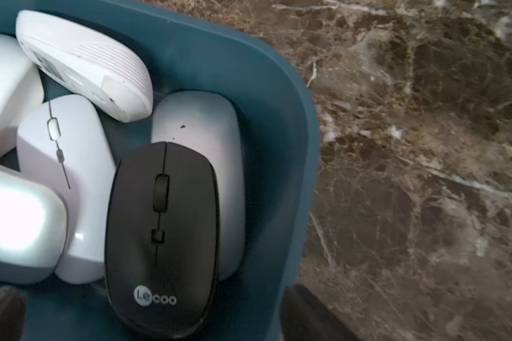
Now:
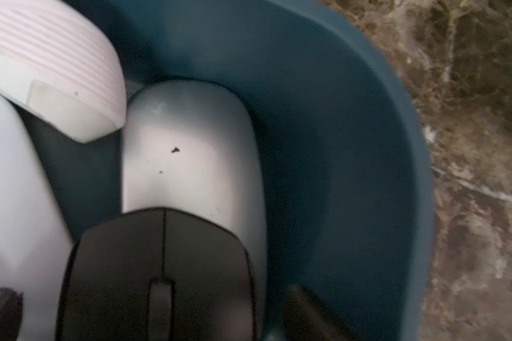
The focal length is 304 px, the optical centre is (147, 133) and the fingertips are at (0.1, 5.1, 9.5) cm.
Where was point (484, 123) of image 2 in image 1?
[450, 125]
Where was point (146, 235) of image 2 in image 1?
[156, 154]
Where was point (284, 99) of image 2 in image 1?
[252, 97]
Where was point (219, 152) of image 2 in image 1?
[212, 130]
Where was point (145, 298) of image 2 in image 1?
[153, 184]
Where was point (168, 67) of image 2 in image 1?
[183, 83]
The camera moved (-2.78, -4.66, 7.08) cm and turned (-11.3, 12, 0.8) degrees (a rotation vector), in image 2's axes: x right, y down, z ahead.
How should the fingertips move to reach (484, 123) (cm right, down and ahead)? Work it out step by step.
Match in image 1: (450, 125)
Lens distortion: small
Without the rotation = (450, 125) rotated by (11.3, -12, -0.8) degrees = (348, 67)
Parallax in x = 348 - 484 = -136 px
Pixels from centre = 348 - 147 = 201 px
Depth = (focal length × move right - pixels from centre × move ahead) / parallax = (304 × (-2.78) - 201 × 7.08) / (-136) = (-845.12 - 1423.08) / (-136) = -2268.2 / (-136) = 16.7 cm
Right of the camera = (x - centre x) × depth / focal length = (484 - 147) × 16.7 / 304 = 18.5 cm
Down from the camera = (y - centre y) × depth / focal length = (123 - 133) × 16.7 / 304 = -0.5 cm
From the fingertips = (right, down, depth) - fingertips = (18.5, -0.5, 16.7) - (0.1, 5.1, 9.5) = (18.4, -5.6, 7.2) cm
Would the fingertips close on that exact spot? no
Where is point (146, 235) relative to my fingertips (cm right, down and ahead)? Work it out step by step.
Match in image 1: (156, 154)
Lens distortion: small
Without the rotation = (156, 154) rotated by (11.3, -12, -0.8) degrees = (91, 94)
Parallax in y = 94 - 235 = -141 px
Pixels from centre = 94 - 133 = -39 px
Depth = (focal length × move down - pixels from centre × move ahead) / parallax = (304 × (-4.66) - (-39) × 7.08) / (-141) = (-1416.64 - (-276.12)) / (-141) = -1140.52 / (-141) = 8.1 cm
Right of the camera ≈ 0.0 cm
Down from the camera ≈ 2.5 cm
From the fingertips = (right, down, depth) - fingertips = (0.0, 2.5, 8.1) - (0.1, 5.1, 9.5) = (-0.1, -2.6, -1.4) cm
Would the fingertips close on that exact spot? no
